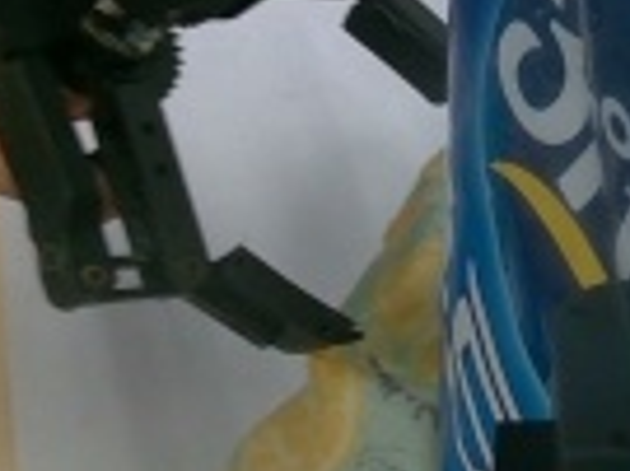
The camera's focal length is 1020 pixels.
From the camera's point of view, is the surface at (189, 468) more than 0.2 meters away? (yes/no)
Yes.
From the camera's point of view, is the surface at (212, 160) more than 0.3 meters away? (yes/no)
Yes.
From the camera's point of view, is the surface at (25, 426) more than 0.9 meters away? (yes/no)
No.
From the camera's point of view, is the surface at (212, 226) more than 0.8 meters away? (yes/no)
No.
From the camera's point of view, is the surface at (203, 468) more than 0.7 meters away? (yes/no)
No.
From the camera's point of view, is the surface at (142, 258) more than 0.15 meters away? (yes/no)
Yes.
